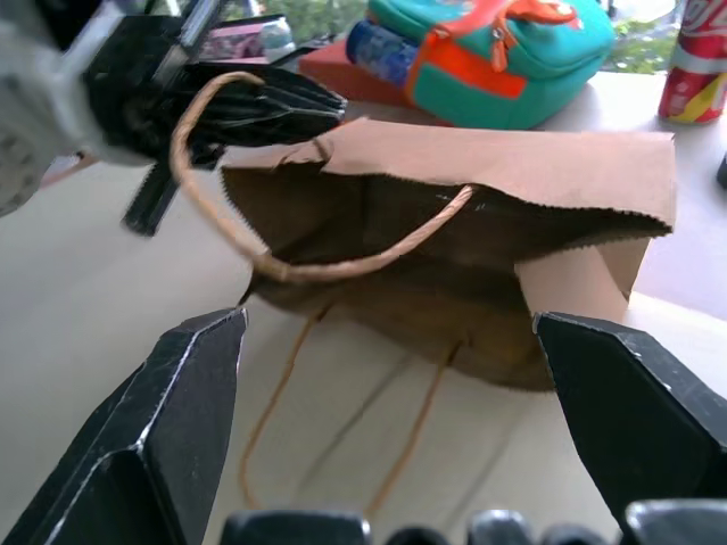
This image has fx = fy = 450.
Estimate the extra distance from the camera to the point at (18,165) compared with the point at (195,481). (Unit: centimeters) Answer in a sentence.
Relative to the camera, the point at (18,165) is deeper than the point at (195,481) by 13.7 centimeters.

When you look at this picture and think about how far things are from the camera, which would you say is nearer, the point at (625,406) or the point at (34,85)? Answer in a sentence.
Of the point at (625,406) and the point at (34,85), nearest the camera position is the point at (625,406).

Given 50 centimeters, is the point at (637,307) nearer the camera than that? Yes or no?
Yes.

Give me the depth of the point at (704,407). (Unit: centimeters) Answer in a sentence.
From the lens, the point at (704,407) is about 6.2 centimeters away.

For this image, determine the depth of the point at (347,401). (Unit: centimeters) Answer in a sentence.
The point at (347,401) appears at a camera distance of 24.0 centimeters.

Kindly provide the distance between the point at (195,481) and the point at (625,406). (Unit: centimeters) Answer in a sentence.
A straight line from the point at (195,481) to the point at (625,406) would be 6.9 centimeters long.

